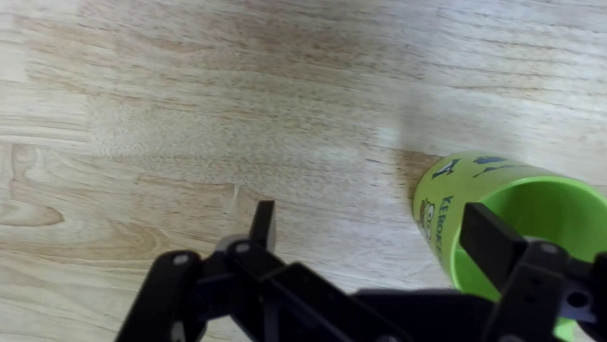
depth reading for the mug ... 20 cm
